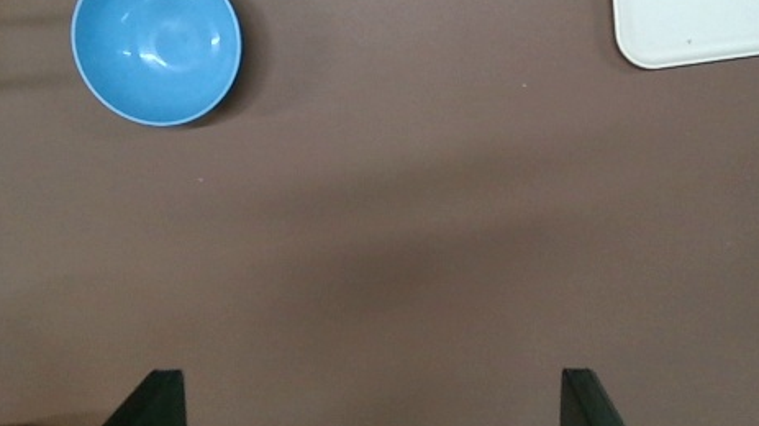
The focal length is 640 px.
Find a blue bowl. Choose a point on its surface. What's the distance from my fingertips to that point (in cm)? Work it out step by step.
Where the fingertips would meet: at (375, 383), depth ≈ 16.4 cm
Blue bowl: at (156, 38), depth ≈ 53.7 cm
Ahead = object depth - fingertip depth = 53.7 - 16.4 = 37.3 cm
Right of the fingertips ≈ -20.9 cm
Down from the fingertips ≈ -15.1 cm
Distance = √(ahead² + right² + down²) = √(37.3² + (-20.9)² + (-15.1)²) = 45.3 cm
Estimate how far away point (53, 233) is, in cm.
57.9
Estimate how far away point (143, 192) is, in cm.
57.4
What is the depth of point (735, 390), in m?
0.610
